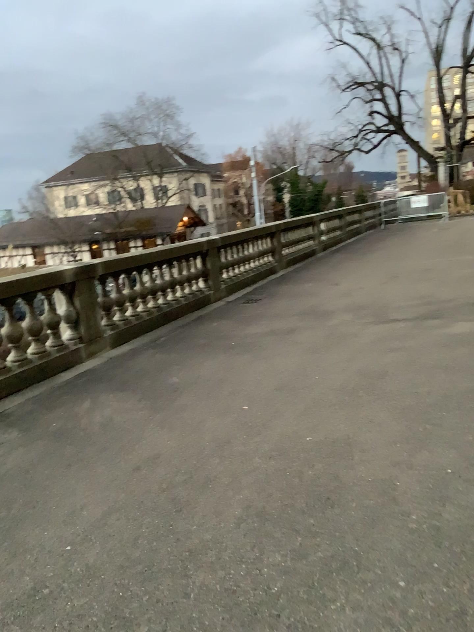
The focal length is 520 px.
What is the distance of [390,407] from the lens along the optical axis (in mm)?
3508

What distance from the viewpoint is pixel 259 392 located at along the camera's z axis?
13.6ft

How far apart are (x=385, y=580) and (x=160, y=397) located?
8.79ft

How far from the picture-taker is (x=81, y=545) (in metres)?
2.42

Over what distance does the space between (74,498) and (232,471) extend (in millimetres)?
875

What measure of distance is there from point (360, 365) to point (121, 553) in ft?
9.08

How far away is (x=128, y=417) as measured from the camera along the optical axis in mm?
3992

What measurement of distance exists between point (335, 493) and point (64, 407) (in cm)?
273

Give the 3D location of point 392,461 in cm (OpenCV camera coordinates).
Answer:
(84, 82, 280)

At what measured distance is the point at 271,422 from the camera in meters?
3.52

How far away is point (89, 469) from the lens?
125 inches

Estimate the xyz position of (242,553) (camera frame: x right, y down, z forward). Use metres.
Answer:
(0.03, 1.04, 2.23)

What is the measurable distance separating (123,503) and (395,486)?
1390 millimetres

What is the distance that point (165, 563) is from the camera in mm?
2223

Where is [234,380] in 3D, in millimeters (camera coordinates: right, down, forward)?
(-12, 618, 4535)

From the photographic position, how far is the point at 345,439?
3.12 m

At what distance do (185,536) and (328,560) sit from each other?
0.67 m

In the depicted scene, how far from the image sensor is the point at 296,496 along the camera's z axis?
8.55ft
